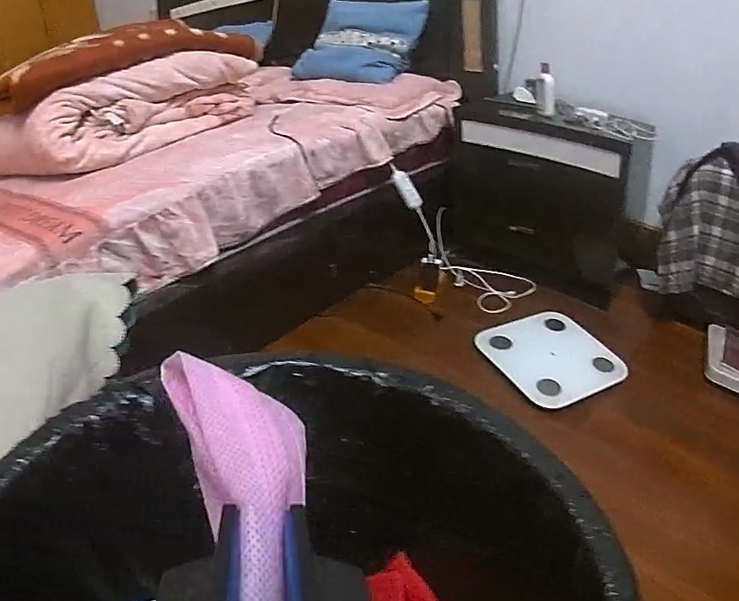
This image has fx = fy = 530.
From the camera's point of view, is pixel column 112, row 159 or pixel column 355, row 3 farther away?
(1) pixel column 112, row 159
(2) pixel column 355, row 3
(2) pixel column 355, row 3
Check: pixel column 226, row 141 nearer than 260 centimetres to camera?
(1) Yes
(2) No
(1) Yes
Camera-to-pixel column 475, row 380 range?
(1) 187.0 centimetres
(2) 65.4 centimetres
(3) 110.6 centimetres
(3) 110.6 centimetres
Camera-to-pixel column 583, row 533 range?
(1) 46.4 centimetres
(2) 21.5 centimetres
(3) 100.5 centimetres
(2) 21.5 centimetres
